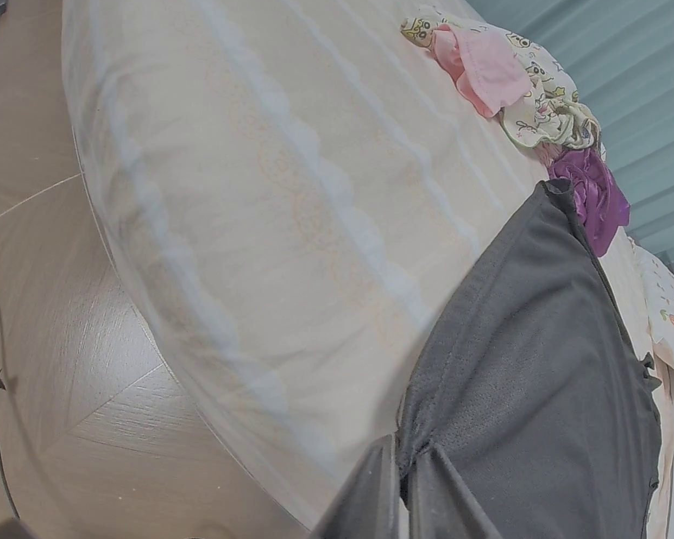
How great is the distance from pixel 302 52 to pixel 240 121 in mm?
85

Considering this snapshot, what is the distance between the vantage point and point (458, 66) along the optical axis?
0.27m

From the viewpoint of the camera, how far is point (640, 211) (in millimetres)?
952

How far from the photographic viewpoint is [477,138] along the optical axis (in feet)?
0.79

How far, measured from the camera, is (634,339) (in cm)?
35.1

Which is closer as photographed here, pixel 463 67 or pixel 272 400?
pixel 272 400

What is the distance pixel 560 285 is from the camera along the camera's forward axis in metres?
0.20

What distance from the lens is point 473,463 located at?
0.10 m

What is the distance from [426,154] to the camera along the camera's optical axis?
0.18 meters

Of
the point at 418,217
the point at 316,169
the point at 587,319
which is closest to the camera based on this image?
the point at 316,169

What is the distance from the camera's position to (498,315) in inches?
5.50

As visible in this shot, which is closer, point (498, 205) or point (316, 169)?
point (316, 169)

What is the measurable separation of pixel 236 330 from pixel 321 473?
0.220 feet

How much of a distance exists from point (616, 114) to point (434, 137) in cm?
159.0

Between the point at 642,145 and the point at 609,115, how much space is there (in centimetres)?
23.1

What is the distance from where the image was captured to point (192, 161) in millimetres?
110

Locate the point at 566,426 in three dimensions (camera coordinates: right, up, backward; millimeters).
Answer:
(159, -112, -139)

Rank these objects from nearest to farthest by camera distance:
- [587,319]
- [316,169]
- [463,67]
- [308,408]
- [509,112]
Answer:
[308,408] → [316,169] → [587,319] → [463,67] → [509,112]

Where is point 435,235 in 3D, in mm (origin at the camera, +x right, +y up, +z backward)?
(55, 20, -154)

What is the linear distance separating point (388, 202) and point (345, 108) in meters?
0.07

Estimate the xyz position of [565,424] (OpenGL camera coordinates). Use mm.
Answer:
(159, -111, -139)

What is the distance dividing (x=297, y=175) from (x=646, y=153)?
175.7 cm

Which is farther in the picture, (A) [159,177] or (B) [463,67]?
(B) [463,67]
